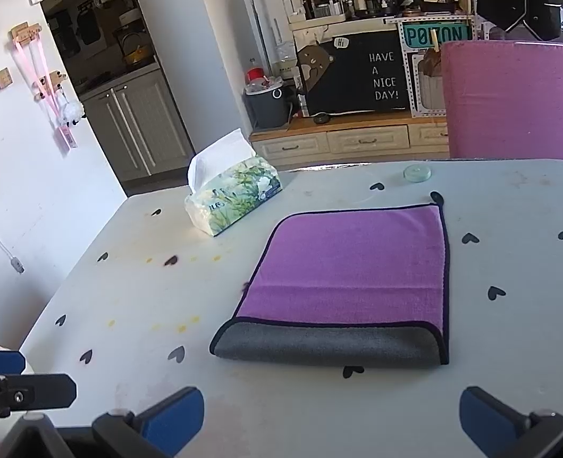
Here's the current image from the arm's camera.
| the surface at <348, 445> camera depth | 35 cm. |
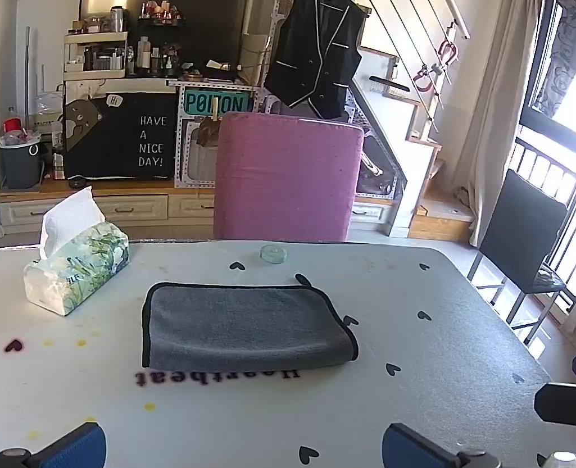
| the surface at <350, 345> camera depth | 56 cm. |
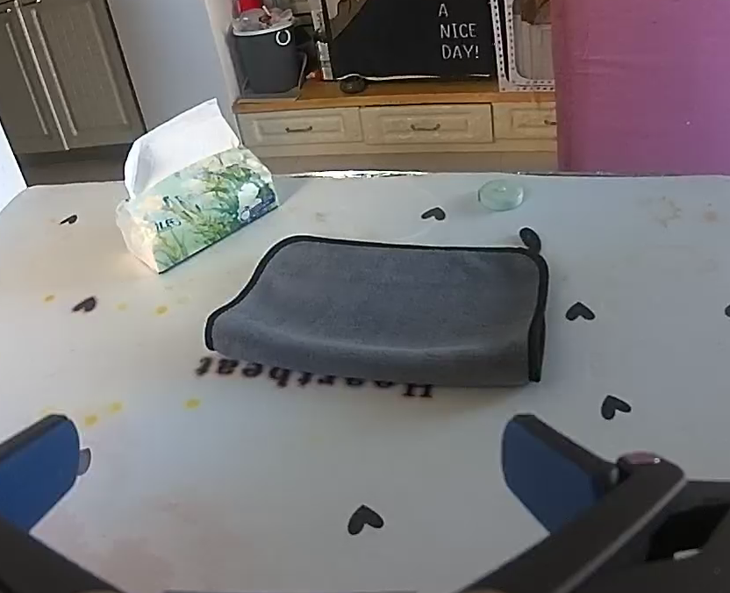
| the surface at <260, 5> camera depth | 231 cm. |
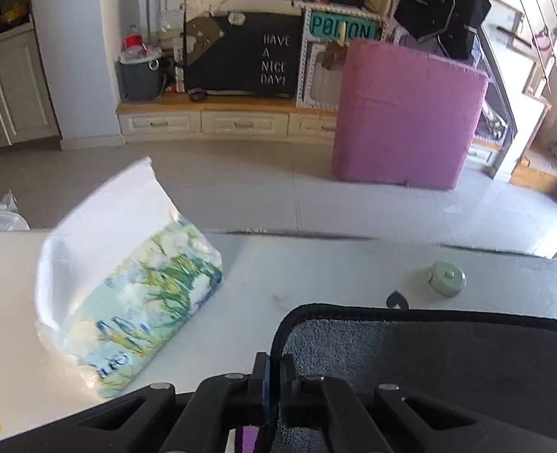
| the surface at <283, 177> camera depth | 169 cm. |
